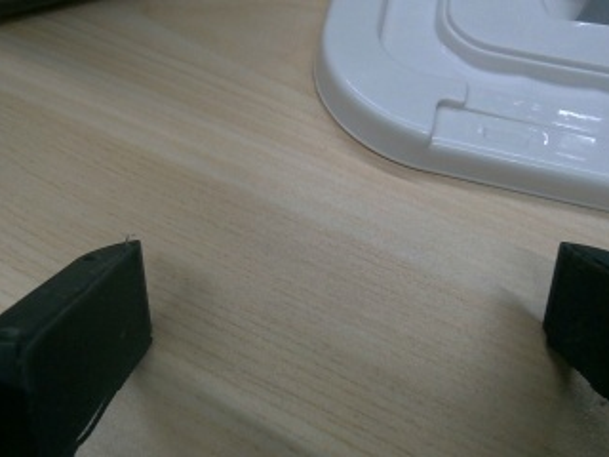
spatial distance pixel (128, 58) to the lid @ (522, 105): 12.7 cm.
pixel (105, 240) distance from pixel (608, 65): 15.1 cm.
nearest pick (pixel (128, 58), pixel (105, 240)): Pixel (105, 240).
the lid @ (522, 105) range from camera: 11.8 cm.
